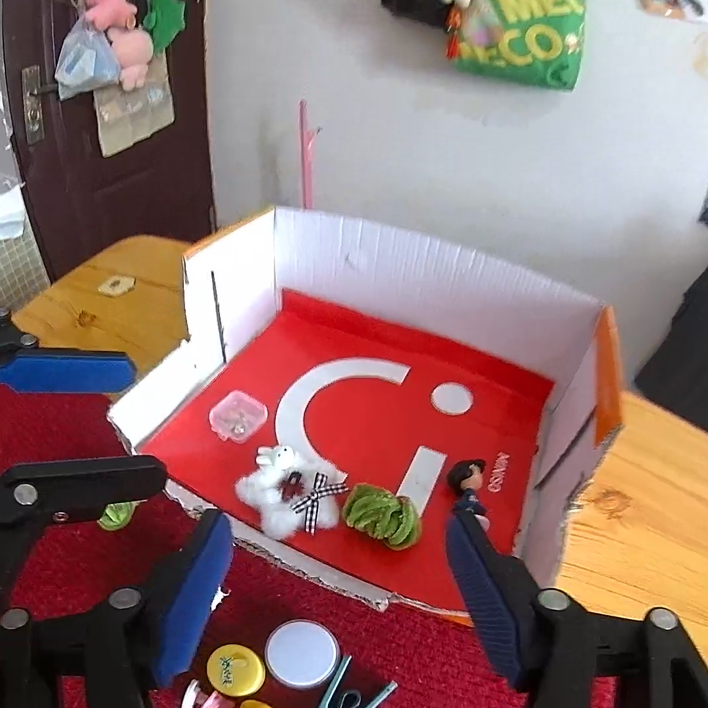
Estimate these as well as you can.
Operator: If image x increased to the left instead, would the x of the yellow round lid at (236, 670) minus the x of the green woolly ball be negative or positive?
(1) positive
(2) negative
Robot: (1)
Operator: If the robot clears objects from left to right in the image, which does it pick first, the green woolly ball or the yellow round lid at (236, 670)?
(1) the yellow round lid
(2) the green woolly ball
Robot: (1)
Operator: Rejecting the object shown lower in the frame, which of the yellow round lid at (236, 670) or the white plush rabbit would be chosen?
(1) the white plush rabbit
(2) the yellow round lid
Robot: (1)
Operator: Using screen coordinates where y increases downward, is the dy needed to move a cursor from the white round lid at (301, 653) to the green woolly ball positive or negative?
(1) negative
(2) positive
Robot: (1)
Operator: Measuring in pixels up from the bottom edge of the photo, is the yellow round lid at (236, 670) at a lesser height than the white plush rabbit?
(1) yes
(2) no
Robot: (1)
